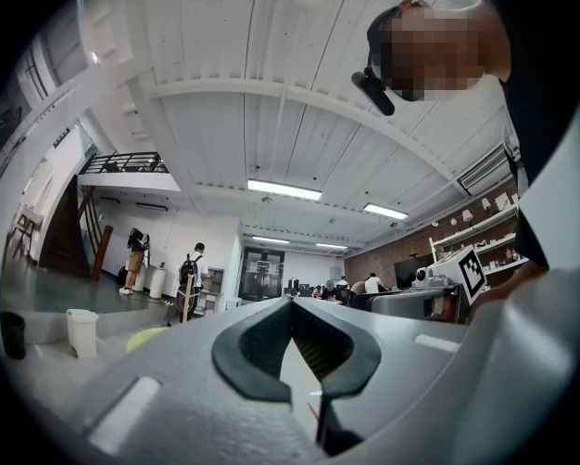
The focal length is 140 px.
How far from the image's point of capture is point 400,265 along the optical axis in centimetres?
372.6

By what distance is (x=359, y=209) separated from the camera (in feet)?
11.32

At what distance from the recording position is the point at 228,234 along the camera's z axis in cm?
400.4

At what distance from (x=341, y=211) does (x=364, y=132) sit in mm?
2071

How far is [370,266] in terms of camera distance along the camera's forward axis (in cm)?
531.3

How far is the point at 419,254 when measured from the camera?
3.41m

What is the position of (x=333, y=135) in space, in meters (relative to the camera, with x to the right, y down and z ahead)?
(0.618, -1.384, 1.718)

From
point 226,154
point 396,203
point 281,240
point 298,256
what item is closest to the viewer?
point 226,154

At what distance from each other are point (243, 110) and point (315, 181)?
1.76 meters

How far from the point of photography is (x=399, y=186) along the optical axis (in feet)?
8.07

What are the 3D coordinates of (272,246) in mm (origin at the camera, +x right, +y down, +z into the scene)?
(-691, 561, 5586)

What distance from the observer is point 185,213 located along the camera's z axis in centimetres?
383.7

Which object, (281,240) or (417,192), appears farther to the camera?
(281,240)

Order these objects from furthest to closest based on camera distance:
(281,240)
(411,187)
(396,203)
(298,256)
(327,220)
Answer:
(298,256) → (281,240) → (327,220) → (396,203) → (411,187)

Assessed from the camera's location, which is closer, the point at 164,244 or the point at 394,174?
the point at 394,174

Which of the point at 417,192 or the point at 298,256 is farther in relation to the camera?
the point at 298,256

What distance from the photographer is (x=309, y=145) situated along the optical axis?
190.7 cm

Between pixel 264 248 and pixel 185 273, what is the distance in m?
3.62

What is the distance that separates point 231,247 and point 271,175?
2501 mm

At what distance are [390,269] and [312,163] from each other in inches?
182.70

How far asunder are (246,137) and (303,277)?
202.22 inches

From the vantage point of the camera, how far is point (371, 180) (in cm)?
244.7

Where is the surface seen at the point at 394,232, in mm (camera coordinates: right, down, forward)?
(3867, 15, 4491)
